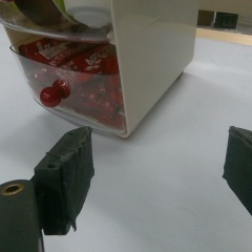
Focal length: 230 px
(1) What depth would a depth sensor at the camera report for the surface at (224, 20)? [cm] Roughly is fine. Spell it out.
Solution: Two hundred centimetres.
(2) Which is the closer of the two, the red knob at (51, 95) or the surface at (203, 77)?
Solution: The red knob at (51, 95).
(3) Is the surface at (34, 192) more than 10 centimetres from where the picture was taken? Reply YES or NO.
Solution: NO.
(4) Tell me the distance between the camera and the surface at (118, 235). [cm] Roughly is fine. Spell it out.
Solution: Sixteen centimetres.
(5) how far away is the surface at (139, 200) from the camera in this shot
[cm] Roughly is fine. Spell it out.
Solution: Eighteen centimetres.
